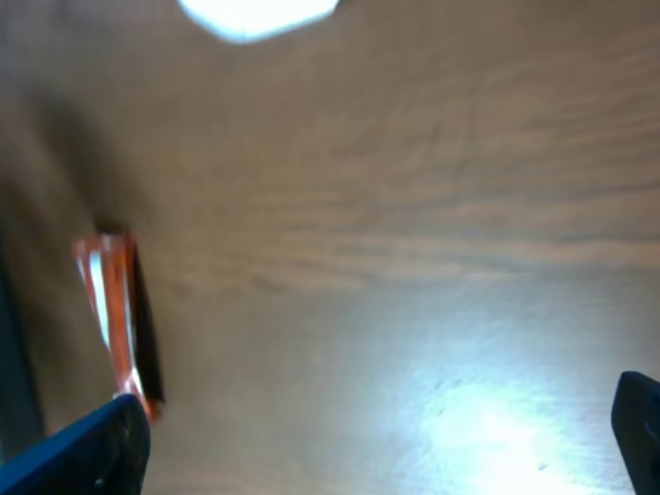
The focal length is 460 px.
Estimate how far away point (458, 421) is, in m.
0.319
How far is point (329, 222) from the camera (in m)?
0.329
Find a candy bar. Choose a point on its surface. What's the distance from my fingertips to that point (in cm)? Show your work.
Where the fingertips would meet: pixel (366, 423), depth ≈ 9.5 cm
Candy bar: pixel (117, 320), depth ≈ 38.3 cm
Ahead = object depth - fingertip depth = 38.3 - 9.5 = 28.8 cm
Right of the fingertips ≈ -20.8 cm
Down from the fingertips ≈ 2.1 cm
Total distance = sqrt(ahead^2 + right^2 + down^2) = sqrt(28.8^2 + (-20.8)^2 + 2.1^2) = 35.6 cm
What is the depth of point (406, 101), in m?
0.296
